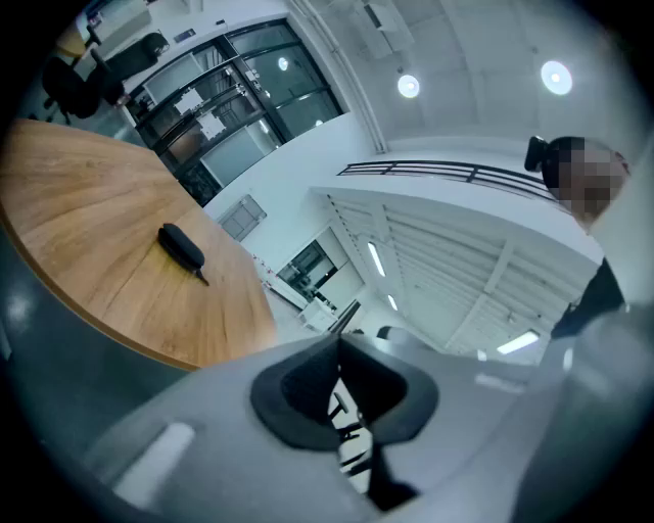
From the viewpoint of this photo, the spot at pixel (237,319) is 38 cm away.
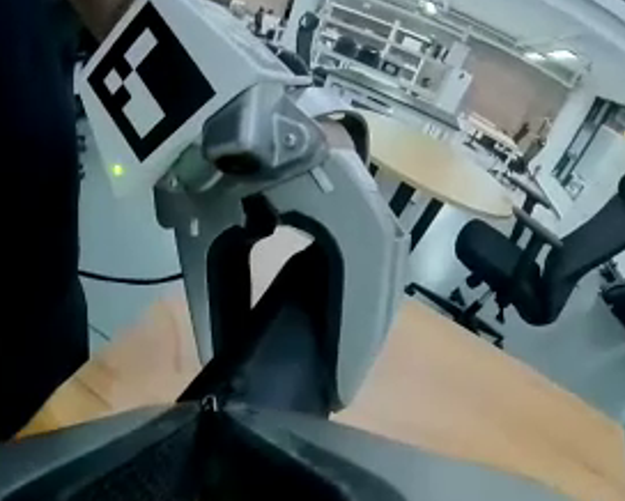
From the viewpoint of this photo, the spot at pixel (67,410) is 28 cm away.
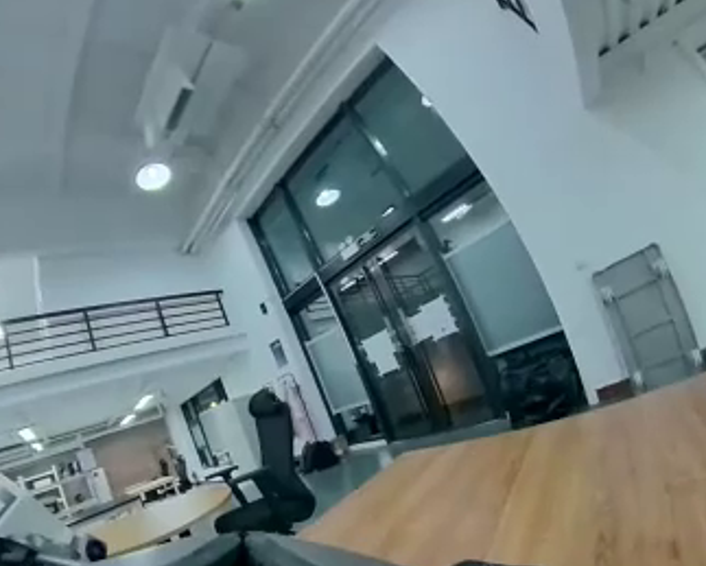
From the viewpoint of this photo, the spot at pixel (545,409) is 276 cm away.
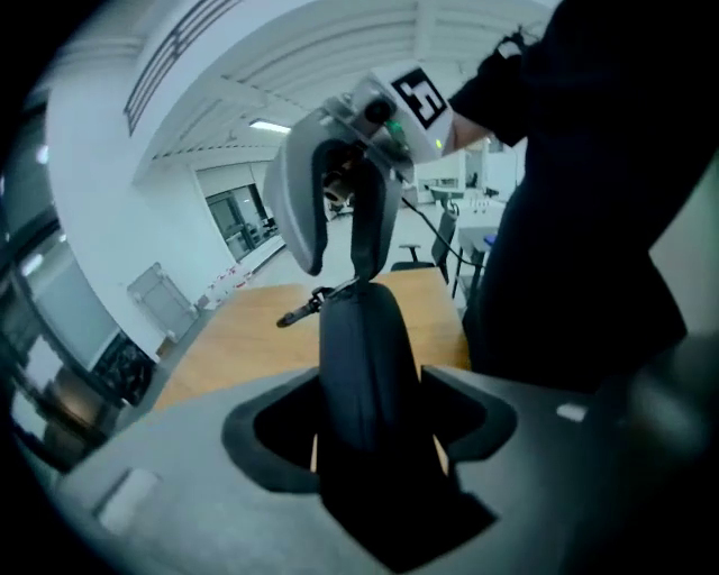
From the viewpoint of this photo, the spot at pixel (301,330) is 45 cm away.
